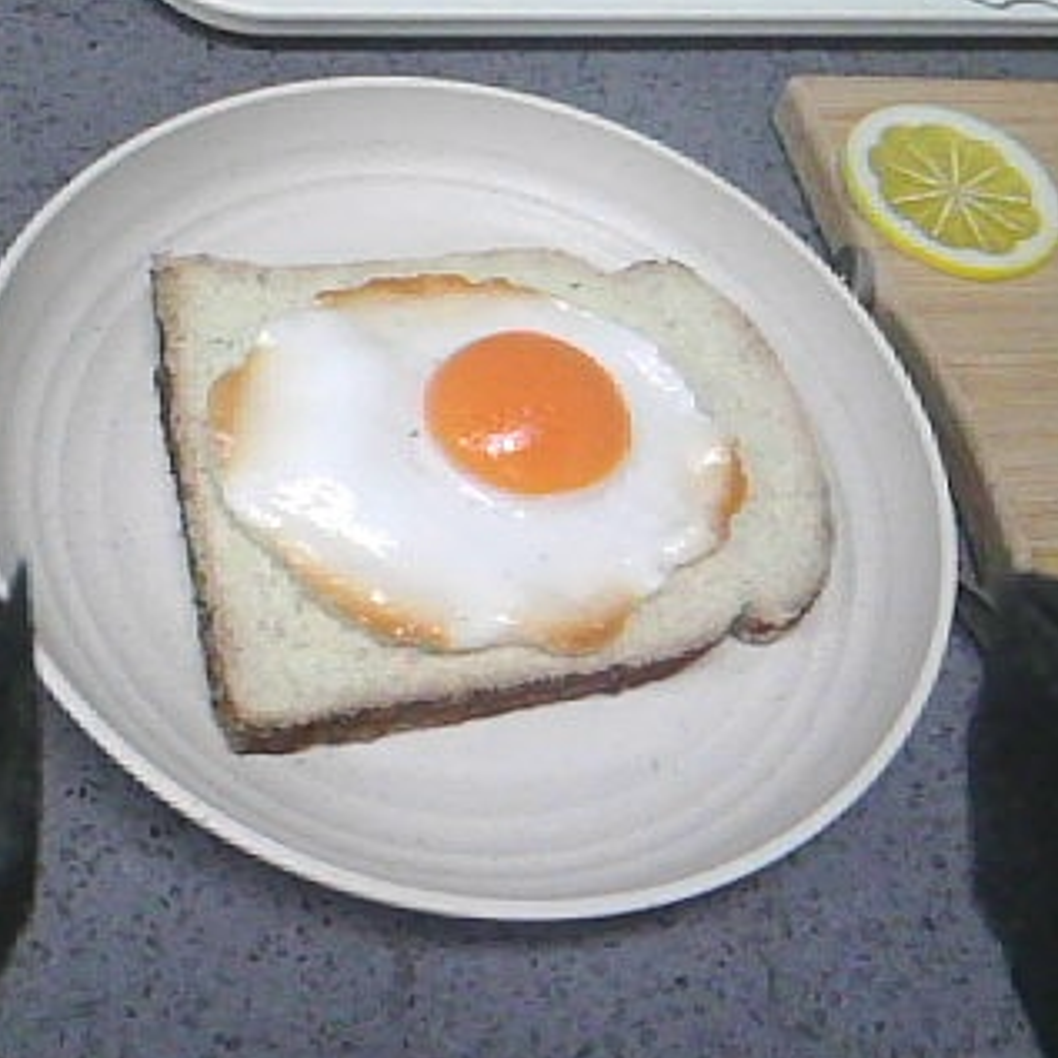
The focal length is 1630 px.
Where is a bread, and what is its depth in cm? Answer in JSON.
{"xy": [302, 679], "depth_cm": 29.0}
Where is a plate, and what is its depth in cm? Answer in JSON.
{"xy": [599, 806], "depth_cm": 30.3}
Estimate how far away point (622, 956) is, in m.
0.289
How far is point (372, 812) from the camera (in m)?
0.291
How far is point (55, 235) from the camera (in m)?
0.335
